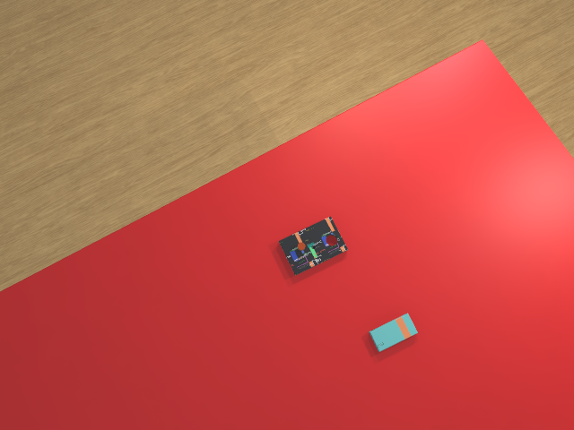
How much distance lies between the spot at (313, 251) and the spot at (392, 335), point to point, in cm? 17
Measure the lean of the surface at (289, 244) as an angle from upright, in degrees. 90
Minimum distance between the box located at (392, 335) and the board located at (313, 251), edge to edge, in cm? 13
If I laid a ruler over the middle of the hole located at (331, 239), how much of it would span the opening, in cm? 2
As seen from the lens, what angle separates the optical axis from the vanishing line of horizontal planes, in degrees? 76
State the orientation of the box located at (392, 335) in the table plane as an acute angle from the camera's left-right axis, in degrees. 25
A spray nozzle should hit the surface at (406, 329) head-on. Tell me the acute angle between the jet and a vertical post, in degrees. 0
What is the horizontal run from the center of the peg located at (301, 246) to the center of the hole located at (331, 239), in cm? 5
